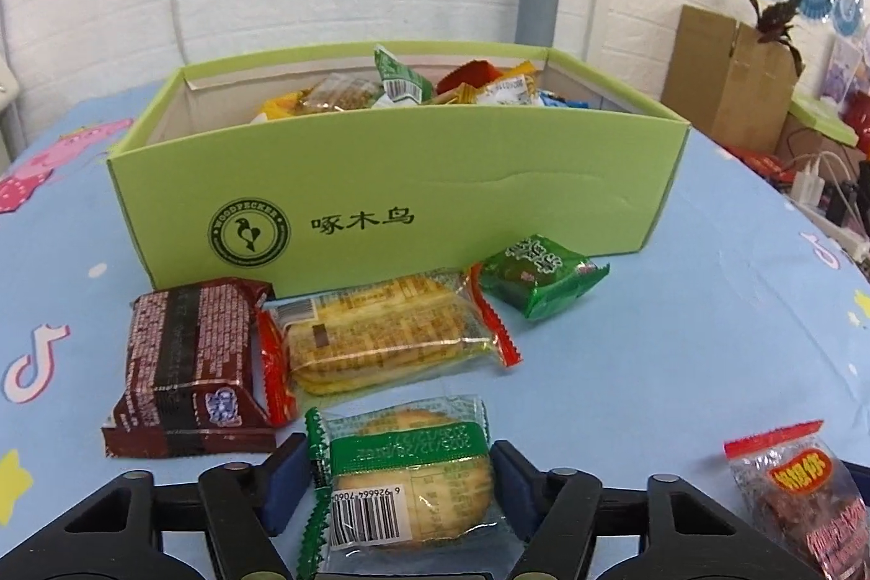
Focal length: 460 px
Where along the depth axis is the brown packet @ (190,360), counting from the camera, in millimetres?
162 millimetres
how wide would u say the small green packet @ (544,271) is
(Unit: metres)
0.049 metres
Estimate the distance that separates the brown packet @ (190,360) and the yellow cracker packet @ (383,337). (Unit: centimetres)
7.6 centimetres
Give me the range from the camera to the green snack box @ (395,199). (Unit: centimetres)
19.8 centimetres
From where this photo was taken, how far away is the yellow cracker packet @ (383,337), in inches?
7.1 inches
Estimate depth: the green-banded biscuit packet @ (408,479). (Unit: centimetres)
12.9 centimetres
